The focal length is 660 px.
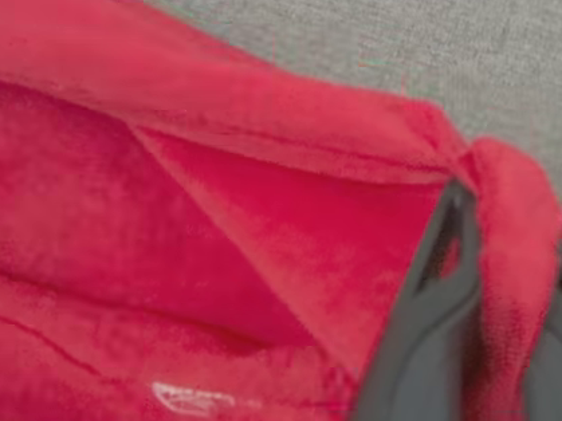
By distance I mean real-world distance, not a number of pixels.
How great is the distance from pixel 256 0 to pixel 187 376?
0.343 feet

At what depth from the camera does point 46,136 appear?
0.655ft

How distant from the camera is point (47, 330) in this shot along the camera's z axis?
0.603 feet

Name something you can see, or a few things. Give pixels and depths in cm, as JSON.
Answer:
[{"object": "small white tag", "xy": [199, 397], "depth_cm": 16.8}]

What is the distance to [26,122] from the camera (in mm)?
202

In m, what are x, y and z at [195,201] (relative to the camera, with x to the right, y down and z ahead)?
(-0.021, -0.003, 0.180)

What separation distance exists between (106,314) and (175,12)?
8.6 centimetres

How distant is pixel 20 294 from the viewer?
190mm

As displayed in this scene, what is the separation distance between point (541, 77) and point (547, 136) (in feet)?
0.058

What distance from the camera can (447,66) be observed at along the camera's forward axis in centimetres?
17.5

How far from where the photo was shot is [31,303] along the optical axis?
188 millimetres

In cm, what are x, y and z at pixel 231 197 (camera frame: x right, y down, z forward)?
(-1.1, -0.4, 17.0)

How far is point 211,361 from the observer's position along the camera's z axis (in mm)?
168

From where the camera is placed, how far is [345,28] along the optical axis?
0.613 feet
